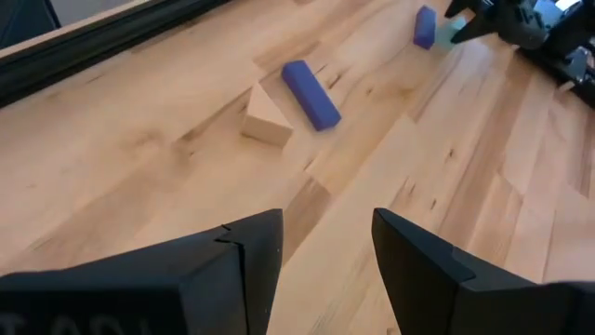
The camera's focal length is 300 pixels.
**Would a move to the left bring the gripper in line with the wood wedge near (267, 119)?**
Yes.

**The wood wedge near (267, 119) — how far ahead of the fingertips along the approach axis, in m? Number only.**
0.15

